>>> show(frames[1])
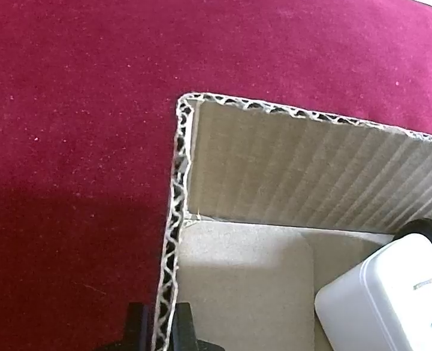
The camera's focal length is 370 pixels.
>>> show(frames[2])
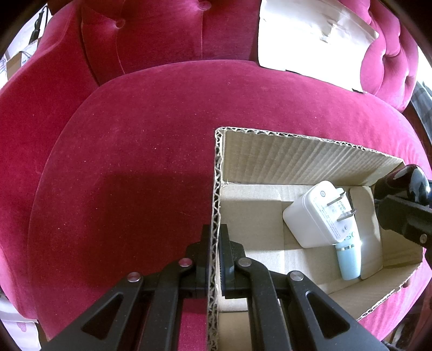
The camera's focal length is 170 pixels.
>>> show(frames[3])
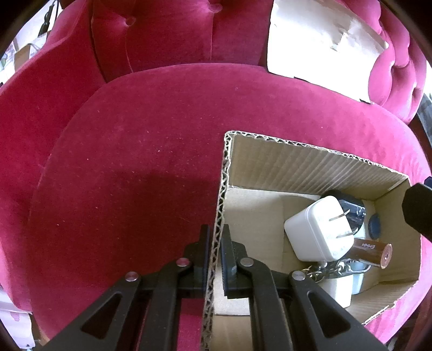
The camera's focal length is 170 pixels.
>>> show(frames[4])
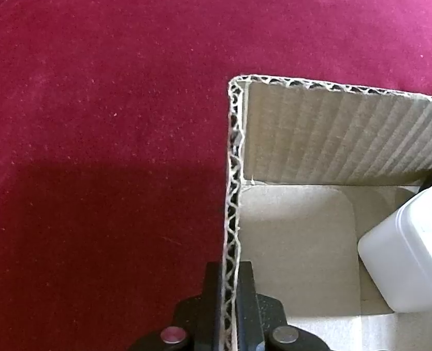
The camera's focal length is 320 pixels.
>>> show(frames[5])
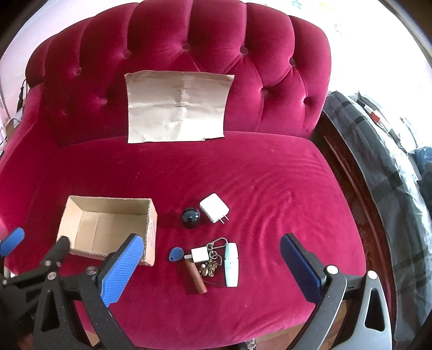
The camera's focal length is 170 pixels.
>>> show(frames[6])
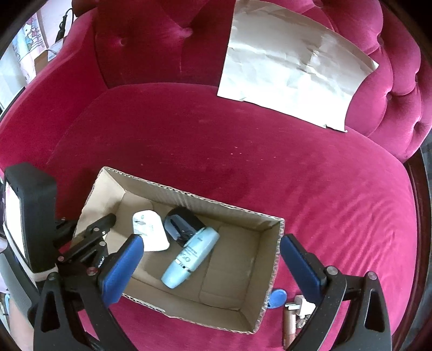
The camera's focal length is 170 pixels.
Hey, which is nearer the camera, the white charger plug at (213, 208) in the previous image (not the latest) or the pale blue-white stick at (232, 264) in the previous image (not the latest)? pale blue-white stick
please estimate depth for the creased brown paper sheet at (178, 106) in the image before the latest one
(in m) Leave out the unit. 0.428
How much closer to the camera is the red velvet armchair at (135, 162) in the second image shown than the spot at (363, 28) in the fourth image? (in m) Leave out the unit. 0.033
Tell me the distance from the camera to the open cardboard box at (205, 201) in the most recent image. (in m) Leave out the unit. 0.170
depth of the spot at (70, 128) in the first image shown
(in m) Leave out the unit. 0.206
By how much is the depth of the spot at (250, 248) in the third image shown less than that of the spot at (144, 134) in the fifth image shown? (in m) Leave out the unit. 0.306
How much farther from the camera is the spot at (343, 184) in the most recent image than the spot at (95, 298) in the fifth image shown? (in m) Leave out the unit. 0.192
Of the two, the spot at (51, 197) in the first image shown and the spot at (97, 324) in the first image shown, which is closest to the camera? spot at (97, 324) in the first image shown
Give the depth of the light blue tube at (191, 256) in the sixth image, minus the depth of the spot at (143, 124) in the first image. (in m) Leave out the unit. -0.043
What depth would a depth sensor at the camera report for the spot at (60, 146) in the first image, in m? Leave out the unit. 0.199
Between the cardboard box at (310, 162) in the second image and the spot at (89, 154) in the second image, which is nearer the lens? cardboard box at (310, 162) in the second image
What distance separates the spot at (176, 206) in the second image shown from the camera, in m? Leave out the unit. 0.179
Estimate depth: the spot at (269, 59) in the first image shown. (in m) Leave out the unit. 0.250
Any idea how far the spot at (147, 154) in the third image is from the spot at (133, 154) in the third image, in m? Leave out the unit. 0.021
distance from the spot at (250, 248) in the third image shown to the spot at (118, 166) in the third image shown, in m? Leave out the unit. 0.189
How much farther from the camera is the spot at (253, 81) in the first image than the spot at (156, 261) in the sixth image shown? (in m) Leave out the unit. 0.046
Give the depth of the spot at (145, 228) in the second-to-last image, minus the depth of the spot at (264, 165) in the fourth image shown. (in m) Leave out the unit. 0.153
